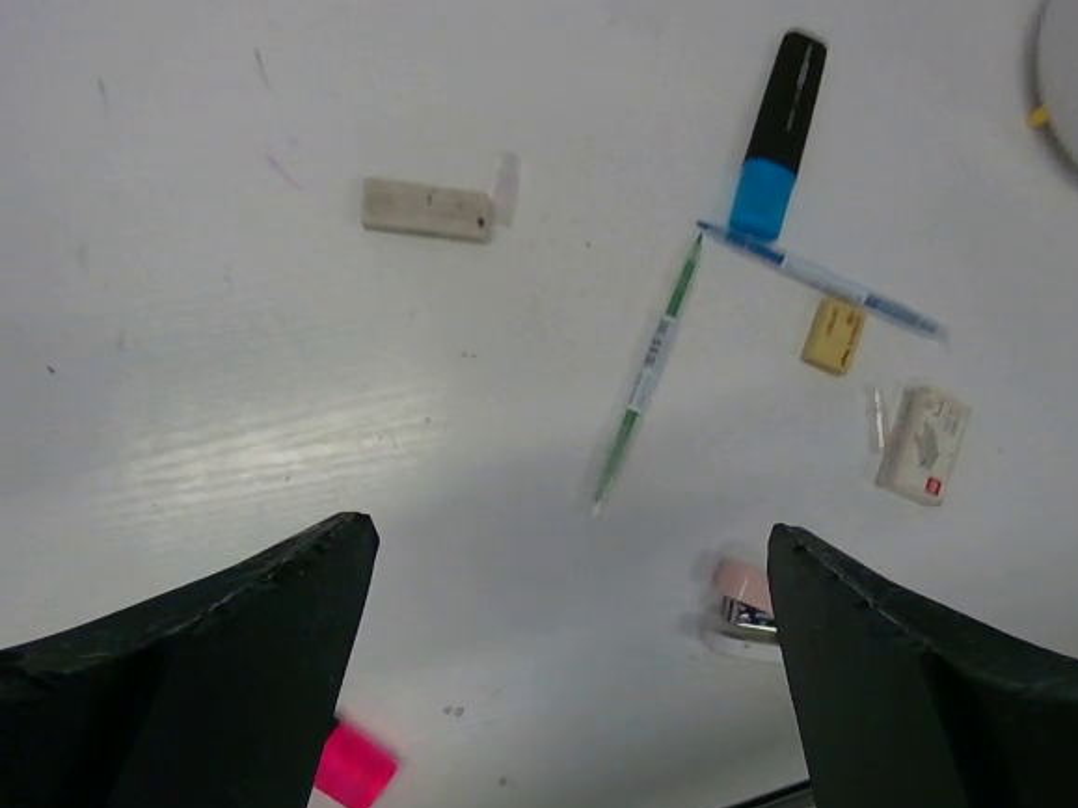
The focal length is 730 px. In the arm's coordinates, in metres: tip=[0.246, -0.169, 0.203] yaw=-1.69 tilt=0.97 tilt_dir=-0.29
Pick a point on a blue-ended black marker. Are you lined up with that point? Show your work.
Blue-ended black marker: pixel (773, 112)
Where the gripper would land if it went straight down: (486, 515)
Error right in the image ≈ 0.131 m
Error up in the image ≈ 0.194 m
Image right, in the arm's axes = (cos(yaw), sin(yaw)) = (cos(-1.69), sin(-1.69)) = (-0.119, -0.993)
Image up, in the arm's axes = (-sin(yaw), cos(yaw)) = (0.993, -0.119)
Move = error right × image right + error up × image up = 0.131 × (-0.119, -0.993) + 0.194 × (0.993, -0.119) = (0.177, -0.153) m
New position = tip + move = (0.246, -0.169) + (0.177, -0.153) = (0.423, -0.322) m
Distance to move = √(0.177² + (-0.153)²) = 0.234 m
Lined up (within 0.02 m)? 0.234 ≥ 0.02, so no
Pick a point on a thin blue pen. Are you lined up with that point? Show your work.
Thin blue pen: pixel (820, 283)
Where the gripper would land if it went straight down: (486, 515)
Error right in the image ≈ 0.161 m
Error up in the image ≈ 0.116 m
Image right, in the arm's axes = (cos(yaw), sin(yaw)) = (cos(-1.69), sin(-1.69)) = (-0.119, -0.993)
Image up, in the arm's axes = (-sin(yaw), cos(yaw)) = (0.993, -0.119)
Move = error right × image right + error up × image up = 0.161 × (-0.119, -0.993) + 0.116 × (0.993, -0.119) = (0.096, -0.174) m
New position = tip + move = (0.246, -0.169) + (0.096, -0.174) = (0.342, -0.343) m
Distance to move = √(0.096² + (-0.174)²) = 0.199 m
Lined up (within 0.02 m)? 0.199 ≥ 0.02, so no
